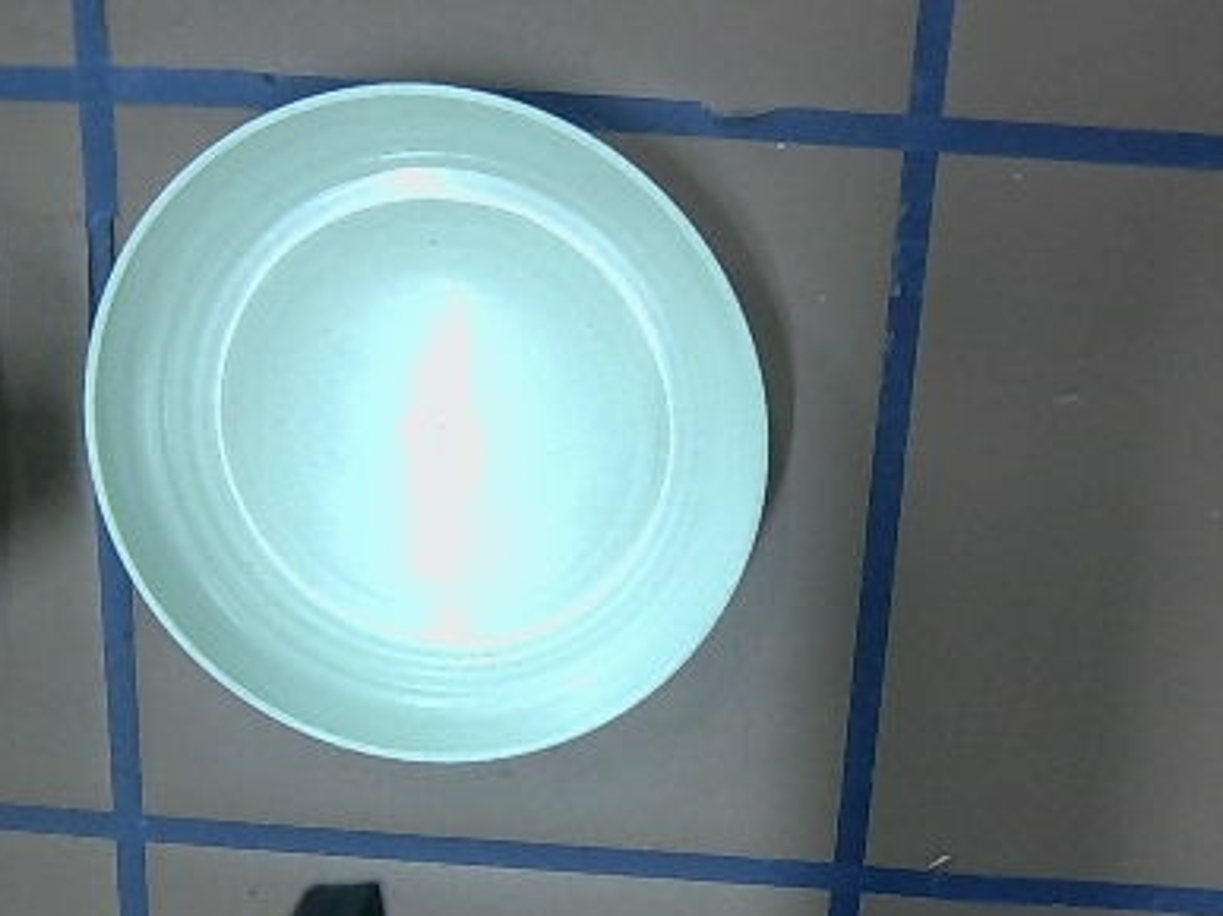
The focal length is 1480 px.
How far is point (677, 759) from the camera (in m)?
0.480
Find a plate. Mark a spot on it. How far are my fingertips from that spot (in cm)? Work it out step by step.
Where the fingertips would meet: pixel (830, 910), depth ≈ 15.9 cm
Plate: pixel (428, 415), depth ≈ 44.6 cm
Ahead = object depth − fingertip depth = 44.6 − 15.9 = 28.7 cm
Right of the fingertips ≈ -10.1 cm
Down from the fingertips ≈ -8.0 cm
Straight-line distance = √(ahead² + right² + down²) = √(28.7² + (-10.1)² + (-8.0)²) = 31.5 cm
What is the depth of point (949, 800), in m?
0.481
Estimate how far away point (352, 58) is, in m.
0.423
